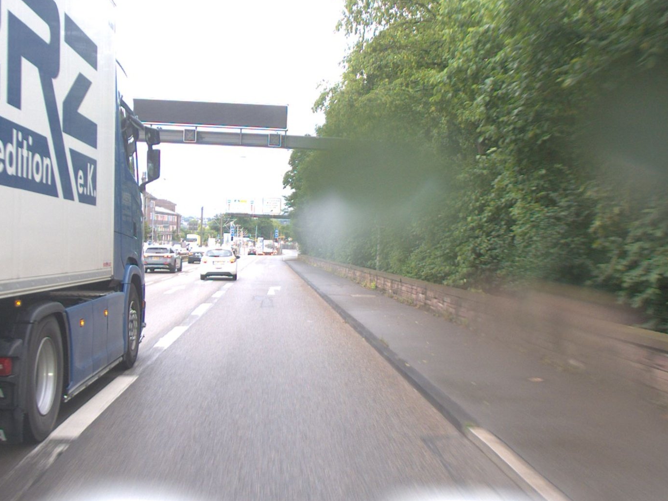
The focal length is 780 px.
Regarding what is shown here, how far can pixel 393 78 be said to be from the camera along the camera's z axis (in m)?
20.8

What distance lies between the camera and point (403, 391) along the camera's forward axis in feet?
28.3

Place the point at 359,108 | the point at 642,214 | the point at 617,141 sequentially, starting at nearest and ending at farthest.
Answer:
the point at 642,214 → the point at 617,141 → the point at 359,108

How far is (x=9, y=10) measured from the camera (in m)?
4.94

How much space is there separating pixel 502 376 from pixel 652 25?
396 cm

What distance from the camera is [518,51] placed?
34.5 ft

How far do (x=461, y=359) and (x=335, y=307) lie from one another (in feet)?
30.5

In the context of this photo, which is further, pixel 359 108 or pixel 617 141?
pixel 359 108

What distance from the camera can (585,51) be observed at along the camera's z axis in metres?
11.0

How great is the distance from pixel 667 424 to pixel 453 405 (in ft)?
6.06

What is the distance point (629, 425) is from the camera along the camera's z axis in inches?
268

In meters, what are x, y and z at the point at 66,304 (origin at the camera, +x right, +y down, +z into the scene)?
(-2.52, 0.48, 7.26)

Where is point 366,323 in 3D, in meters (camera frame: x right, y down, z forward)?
(0.63, 1.37, 15.53)

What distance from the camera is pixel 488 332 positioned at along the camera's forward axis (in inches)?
533

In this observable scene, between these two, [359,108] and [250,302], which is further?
[250,302]

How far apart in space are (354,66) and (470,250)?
5.41m

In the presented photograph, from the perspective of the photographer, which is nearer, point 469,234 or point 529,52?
point 529,52

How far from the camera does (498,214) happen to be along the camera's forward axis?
16.2m

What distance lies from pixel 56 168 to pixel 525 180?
8.99 metres

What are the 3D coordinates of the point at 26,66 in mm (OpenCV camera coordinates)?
(-2118, -1208, 5305)

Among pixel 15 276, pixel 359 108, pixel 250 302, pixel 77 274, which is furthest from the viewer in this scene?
pixel 250 302

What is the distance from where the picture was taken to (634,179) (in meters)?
9.97

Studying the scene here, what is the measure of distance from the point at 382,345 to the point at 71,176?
260 inches
